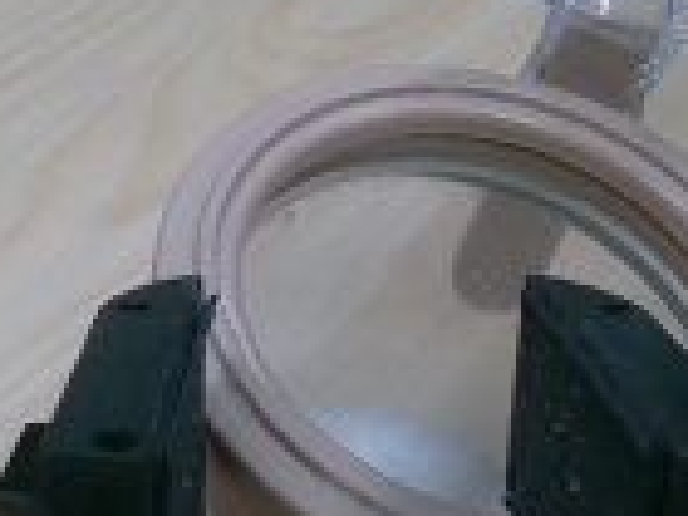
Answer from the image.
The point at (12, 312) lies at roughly 22.6 centimeters from the camera.
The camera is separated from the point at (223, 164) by 12.7 centimeters.
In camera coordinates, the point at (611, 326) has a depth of 9.9 centimeters.
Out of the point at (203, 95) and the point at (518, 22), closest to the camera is the point at (203, 95).
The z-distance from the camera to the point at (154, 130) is 27.1 centimeters.
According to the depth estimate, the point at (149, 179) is 25.9 centimeters from the camera.
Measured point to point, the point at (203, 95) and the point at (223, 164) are 16.3 centimeters apart.
